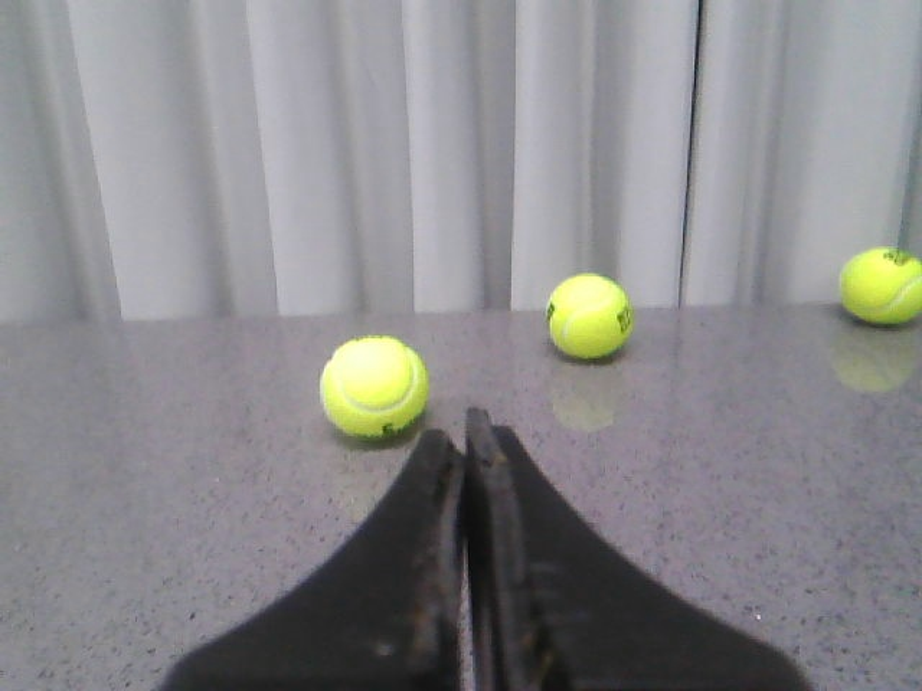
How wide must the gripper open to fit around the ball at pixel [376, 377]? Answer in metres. 0.067 m
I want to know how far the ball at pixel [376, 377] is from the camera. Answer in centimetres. 42.7 cm
